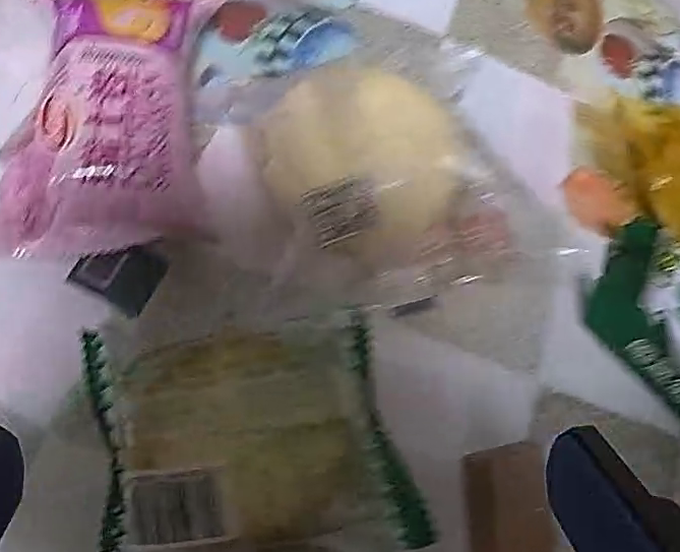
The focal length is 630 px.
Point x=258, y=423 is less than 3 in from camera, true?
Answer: no
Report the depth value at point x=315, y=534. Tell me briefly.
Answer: Looking through the camera, point x=315, y=534 is about 5.4 in away.
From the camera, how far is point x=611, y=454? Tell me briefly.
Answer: Looking through the camera, point x=611, y=454 is about 3.8 in away.
